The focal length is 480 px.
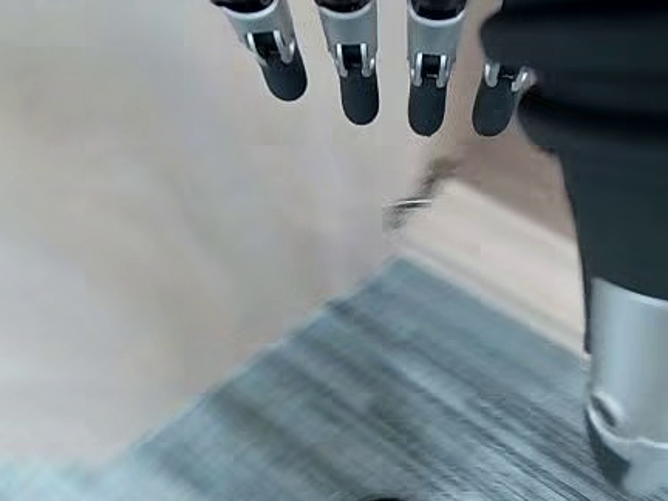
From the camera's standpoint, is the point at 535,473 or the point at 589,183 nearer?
the point at 589,183

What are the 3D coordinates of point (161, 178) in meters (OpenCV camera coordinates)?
(-0.091, -0.038, 0.269)

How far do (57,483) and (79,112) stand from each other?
18.76 inches

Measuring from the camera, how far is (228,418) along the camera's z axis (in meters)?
0.557

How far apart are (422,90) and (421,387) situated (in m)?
0.461

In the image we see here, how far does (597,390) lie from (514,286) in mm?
502

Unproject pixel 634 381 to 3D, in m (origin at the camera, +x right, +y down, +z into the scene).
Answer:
(0.049, 0.022, 0.074)

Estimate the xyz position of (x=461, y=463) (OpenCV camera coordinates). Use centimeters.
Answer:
(14.2, 23.7, 52.3)

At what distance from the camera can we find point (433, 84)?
0.522 feet

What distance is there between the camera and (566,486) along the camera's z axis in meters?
0.506

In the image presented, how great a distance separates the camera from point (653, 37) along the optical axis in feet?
0.164

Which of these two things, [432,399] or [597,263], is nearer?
[597,263]

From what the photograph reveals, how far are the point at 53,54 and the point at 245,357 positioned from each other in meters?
0.425

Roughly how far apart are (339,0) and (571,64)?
3.02 inches

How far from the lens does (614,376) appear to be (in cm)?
7.7

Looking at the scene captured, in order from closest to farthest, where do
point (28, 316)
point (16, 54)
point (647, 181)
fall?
1. point (647, 181)
2. point (16, 54)
3. point (28, 316)

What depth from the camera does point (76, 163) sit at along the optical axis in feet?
0.766

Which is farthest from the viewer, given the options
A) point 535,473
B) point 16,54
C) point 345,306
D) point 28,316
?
point 345,306

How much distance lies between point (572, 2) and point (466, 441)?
0.551 m

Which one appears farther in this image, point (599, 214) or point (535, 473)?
point (535, 473)

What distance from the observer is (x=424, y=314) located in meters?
0.601

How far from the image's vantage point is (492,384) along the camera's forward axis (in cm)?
55.9

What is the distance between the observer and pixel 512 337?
0.582 meters
